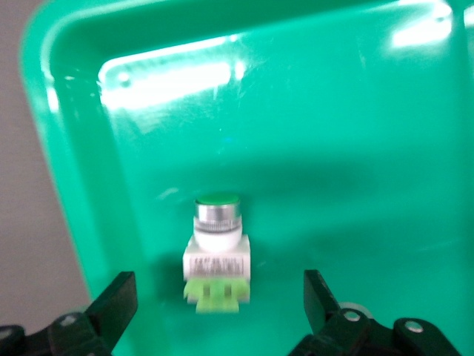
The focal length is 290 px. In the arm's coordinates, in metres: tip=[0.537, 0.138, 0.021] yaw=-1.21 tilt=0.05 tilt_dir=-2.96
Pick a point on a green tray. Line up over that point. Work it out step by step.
Green tray: pixel (326, 111)
Spot straight below the gripper: (221, 289)
Error right in the picture ≈ 0.066 m
Error up in the picture ≈ 0.100 m
Picture right, in the arm's axes = (cos(yaw), sin(yaw)) = (cos(-1.21), sin(-1.21)) = (0.353, -0.936)
Picture up, in the arm's axes = (-sin(yaw), cos(yaw)) = (0.936, 0.353)
Move = error right × picture right + error up × picture up = 0.066 × (0.353, -0.936) + 0.100 × (0.936, 0.353) = (0.117, -0.026) m
New position = tip + move = (0.537, 0.138) + (0.117, -0.026) = (0.654, 0.112) m
Length of the move = √(0.117² + (-0.026)²) = 0.120 m
Lined up already (within 0.02 m)? 0.120 ≥ 0.02, so no
